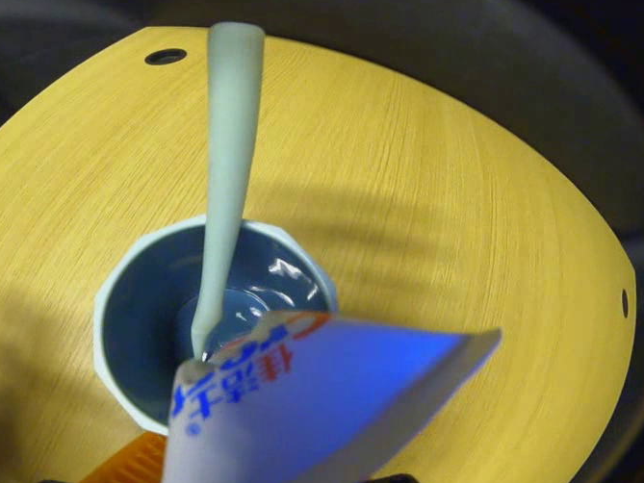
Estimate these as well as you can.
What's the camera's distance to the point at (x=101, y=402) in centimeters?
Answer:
12.7
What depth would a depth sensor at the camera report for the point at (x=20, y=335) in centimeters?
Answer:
12.6
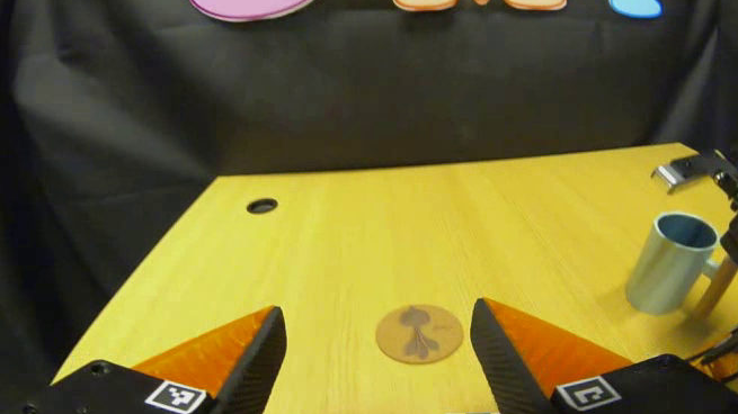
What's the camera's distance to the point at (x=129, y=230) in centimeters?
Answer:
67.5
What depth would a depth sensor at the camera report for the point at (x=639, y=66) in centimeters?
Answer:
58.1
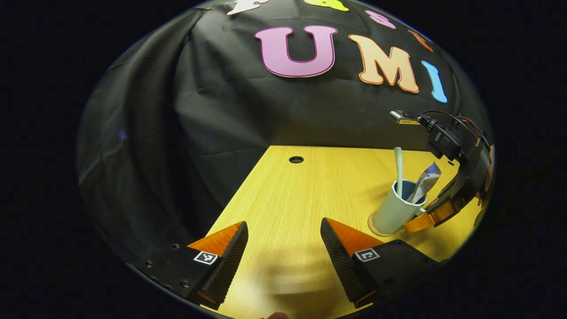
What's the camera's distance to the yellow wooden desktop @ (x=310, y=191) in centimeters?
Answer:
35.2
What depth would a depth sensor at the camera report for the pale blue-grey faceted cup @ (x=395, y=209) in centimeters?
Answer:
17.5
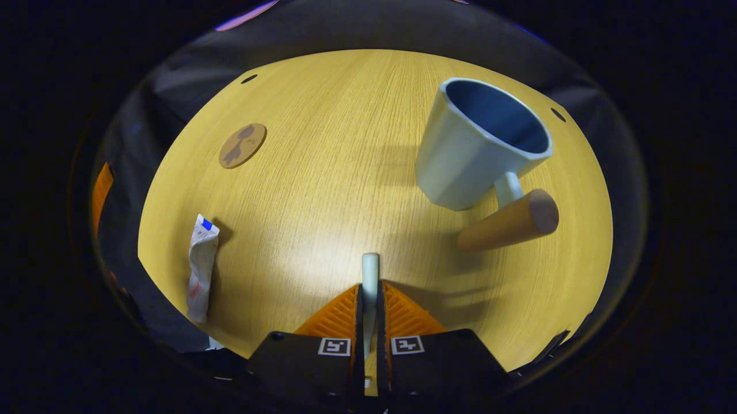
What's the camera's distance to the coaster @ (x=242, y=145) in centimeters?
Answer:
19.1
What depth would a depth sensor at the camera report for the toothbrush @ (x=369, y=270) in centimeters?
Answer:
14.1
